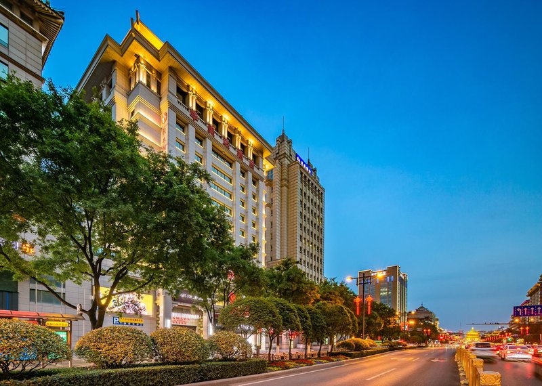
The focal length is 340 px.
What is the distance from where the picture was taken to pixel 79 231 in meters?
15.1

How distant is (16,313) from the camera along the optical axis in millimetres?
18422

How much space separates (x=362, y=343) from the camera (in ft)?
115

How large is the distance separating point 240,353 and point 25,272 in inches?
403

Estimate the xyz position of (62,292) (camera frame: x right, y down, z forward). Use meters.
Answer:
(-17.70, 8.49, 29.25)

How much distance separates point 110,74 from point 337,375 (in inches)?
1885

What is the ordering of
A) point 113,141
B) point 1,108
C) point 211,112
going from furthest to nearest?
point 211,112, point 113,141, point 1,108

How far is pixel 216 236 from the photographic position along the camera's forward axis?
1769 centimetres

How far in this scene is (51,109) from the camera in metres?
12.7

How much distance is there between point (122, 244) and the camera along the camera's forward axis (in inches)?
574

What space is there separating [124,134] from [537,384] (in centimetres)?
2111

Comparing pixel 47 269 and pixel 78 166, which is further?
pixel 47 269

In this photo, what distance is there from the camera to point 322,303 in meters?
29.4

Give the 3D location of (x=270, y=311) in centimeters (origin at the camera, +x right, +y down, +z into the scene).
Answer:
(-2, 656, 1911)

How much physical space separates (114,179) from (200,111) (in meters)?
42.7

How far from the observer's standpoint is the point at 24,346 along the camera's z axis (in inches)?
332

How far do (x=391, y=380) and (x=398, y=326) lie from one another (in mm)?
69722

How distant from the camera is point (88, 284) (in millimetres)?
32500

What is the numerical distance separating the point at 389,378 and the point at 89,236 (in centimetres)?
1521

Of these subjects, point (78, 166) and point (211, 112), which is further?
point (211, 112)

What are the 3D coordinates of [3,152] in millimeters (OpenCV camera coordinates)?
(-9316, -1425, 11969)

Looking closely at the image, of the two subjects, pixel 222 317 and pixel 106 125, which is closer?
pixel 106 125

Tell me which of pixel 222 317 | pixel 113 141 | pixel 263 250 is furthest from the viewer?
pixel 263 250
